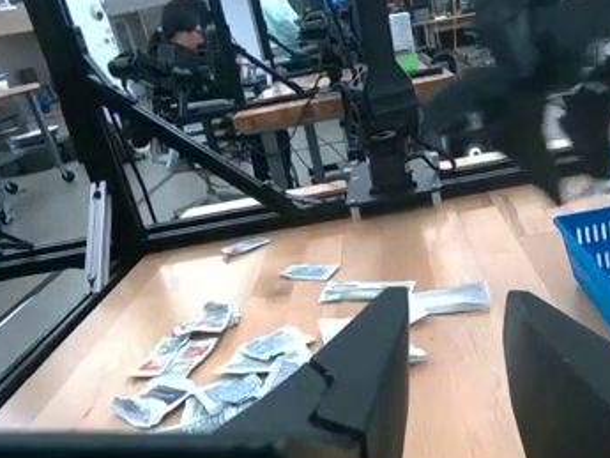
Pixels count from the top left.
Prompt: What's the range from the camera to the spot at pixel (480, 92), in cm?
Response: 37.0 centimetres

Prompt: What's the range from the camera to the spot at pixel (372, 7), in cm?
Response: 66.1 centimetres

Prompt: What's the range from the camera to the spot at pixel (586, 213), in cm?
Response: 45.3 centimetres

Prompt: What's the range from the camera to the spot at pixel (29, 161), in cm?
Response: 369.5 centimetres

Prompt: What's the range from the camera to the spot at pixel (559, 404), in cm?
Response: 7.2 centimetres

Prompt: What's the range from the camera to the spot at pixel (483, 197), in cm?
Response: 70.8 centimetres

